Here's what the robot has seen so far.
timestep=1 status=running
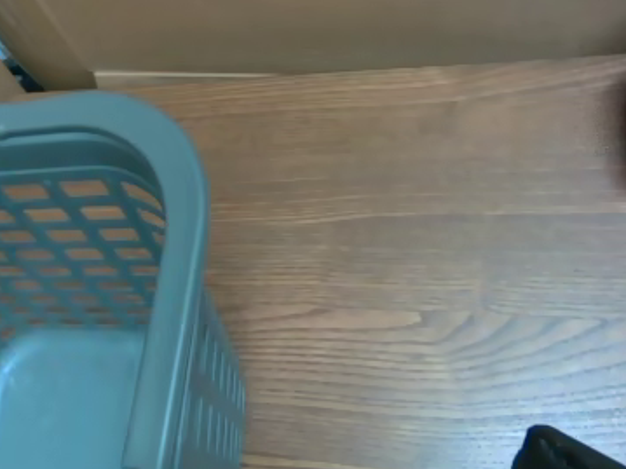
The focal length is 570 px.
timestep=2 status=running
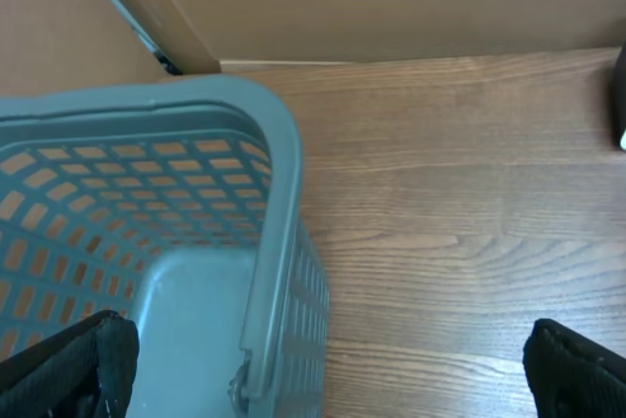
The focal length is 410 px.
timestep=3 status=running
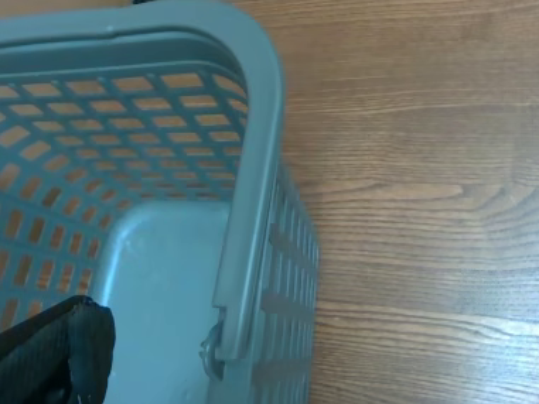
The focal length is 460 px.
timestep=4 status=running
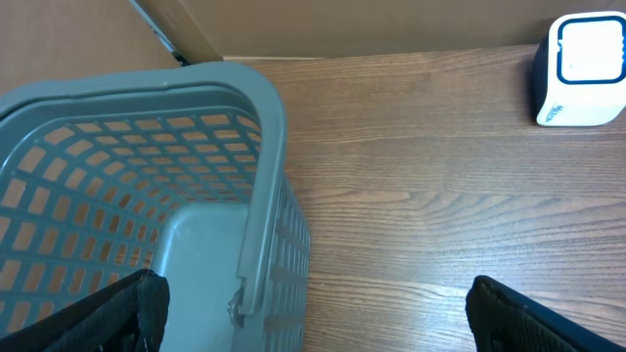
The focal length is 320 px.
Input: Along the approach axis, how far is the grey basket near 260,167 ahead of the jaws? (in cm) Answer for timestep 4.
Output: Around 10.9 centimetres.
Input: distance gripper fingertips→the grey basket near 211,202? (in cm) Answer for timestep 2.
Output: Around 29.8 centimetres.
